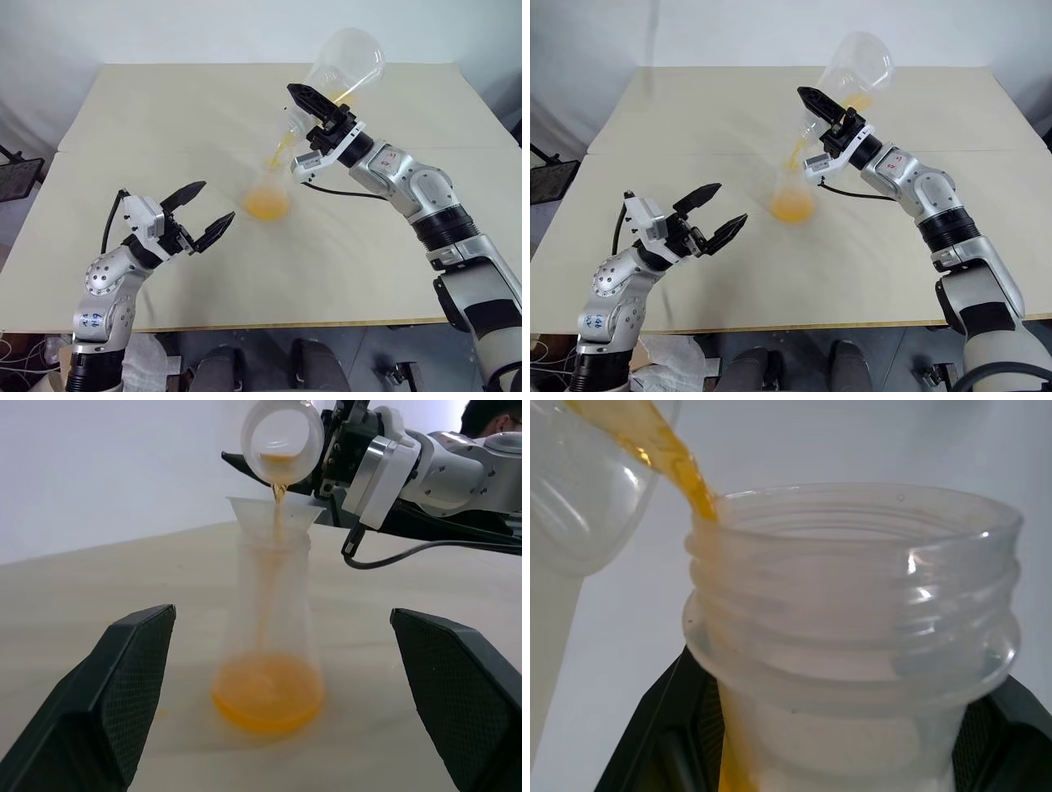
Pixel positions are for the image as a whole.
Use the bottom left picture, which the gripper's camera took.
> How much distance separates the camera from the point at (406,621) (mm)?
94 mm
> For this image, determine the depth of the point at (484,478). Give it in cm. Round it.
26 cm
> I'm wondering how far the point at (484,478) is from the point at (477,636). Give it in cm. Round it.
25 cm
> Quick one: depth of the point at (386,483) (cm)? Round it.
21 cm
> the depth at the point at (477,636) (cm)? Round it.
7 cm
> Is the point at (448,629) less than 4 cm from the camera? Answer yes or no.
no
